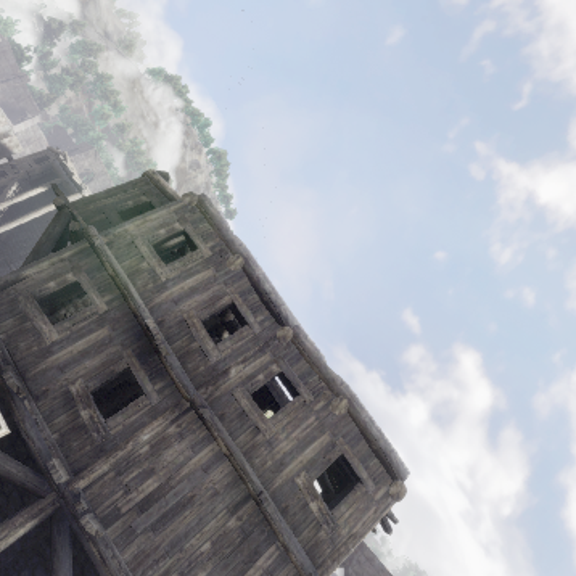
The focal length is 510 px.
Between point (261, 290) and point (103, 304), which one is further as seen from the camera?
point (261, 290)

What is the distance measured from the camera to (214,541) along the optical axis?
1165 centimetres

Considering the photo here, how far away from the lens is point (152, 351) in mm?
12652

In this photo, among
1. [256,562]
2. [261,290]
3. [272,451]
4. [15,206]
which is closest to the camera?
[256,562]

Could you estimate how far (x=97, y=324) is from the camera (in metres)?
12.6

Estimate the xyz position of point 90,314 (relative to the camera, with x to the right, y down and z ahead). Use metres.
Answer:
(-4.43, 0.47, 12.57)

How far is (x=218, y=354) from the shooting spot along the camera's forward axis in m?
12.8

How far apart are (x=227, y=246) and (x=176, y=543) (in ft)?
21.5

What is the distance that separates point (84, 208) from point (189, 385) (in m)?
6.83

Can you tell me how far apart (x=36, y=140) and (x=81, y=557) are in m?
61.4

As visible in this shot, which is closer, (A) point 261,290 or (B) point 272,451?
(B) point 272,451

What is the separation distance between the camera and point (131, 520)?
11485 mm

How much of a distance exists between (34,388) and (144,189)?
6898 mm

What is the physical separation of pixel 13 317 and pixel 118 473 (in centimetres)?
408

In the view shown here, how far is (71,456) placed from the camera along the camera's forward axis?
11679 millimetres

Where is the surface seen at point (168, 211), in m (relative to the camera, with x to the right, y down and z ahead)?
(-3.12, -2.11, 13.84)

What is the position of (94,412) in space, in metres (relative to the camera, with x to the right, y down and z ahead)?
(-3.99, 2.47, 11.90)

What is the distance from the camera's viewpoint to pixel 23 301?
12.3 metres

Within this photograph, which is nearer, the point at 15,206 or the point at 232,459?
the point at 232,459

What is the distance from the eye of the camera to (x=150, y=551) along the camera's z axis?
1139 cm

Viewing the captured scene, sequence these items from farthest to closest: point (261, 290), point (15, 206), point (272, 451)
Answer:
1. point (15, 206)
2. point (261, 290)
3. point (272, 451)

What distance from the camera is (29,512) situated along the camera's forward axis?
11.2 m

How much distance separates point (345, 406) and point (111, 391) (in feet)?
30.9
